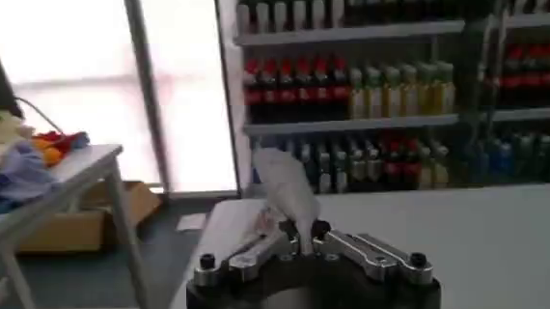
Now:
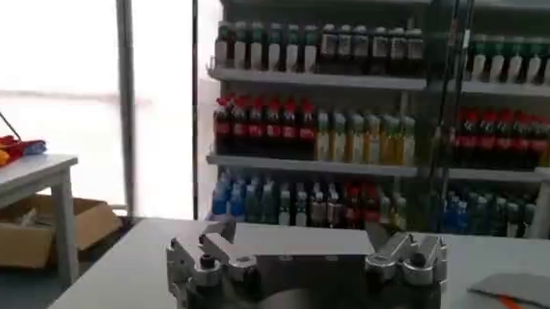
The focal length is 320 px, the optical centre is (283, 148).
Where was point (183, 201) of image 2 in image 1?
[216, 172]
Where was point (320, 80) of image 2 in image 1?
[351, 34]
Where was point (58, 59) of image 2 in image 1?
[70, 45]
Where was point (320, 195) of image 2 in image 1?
[359, 153]
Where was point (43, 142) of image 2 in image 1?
[85, 133]
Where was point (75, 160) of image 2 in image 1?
[120, 149]
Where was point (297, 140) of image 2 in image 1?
[331, 100]
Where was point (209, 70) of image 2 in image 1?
[234, 38]
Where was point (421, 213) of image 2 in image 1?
[464, 160]
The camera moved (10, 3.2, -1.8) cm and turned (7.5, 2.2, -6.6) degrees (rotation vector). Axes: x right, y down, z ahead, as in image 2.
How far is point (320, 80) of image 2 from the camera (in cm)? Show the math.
Match in image 1: (351, 34)
Lens distortion: small
With the camera's turn undone = (351, 34) rotated by (-7.5, -2.2, 6.6) degrees = (346, 87)
Disparity in x = 346 - 320 = 26 px
Pixels from centre = 346 - 283 = 63 px
Depth = (focal length * move right - pixels from centre * move ahead) / disparity = (320 * 10 - 63 * (-1.8)) / 26 = (3200 - (-113.4)) / 26 = 3313.4 / 26 = 127.4 cm
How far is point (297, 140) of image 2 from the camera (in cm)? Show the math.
Match in image 1: (331, 100)
Lens distortion: small
With the camera's turn undone = (331, 100) rotated by (-7.5, -2.2, 6.6) degrees = (321, 147)
Disparity in x = 321 - 297 = 24 px
Pixels from centre = 321 - 283 = 38 px
Depth = (focal length * move right - pixels from centre * move ahead) / disparity = (320 * 10 - 38 * (-1.8)) / 24 = (3200 - (-68.4)) / 24 = 3268.4 / 24 = 136.2 cm
